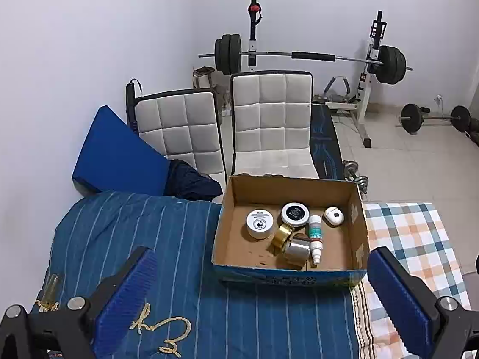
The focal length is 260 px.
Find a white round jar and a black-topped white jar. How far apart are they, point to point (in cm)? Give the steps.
White round jar: at (259, 222), depth ≈ 65.3 cm
Black-topped white jar: at (295, 214), depth ≈ 69.1 cm
Offset across the image ≈ 9.8 cm
Depth offset = 69.1 − 65.3 = 3.8 cm
Total distance = √(offset across the image² + depth offset²) = √(9.8² + 3.8²) = 10.5 cm
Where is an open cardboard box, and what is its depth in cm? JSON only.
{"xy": [358, 222], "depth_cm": 61.0}
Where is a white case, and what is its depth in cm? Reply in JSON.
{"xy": [333, 215], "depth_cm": 68.6}
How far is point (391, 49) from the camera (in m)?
1.693
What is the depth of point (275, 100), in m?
1.241
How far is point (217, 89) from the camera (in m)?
2.172
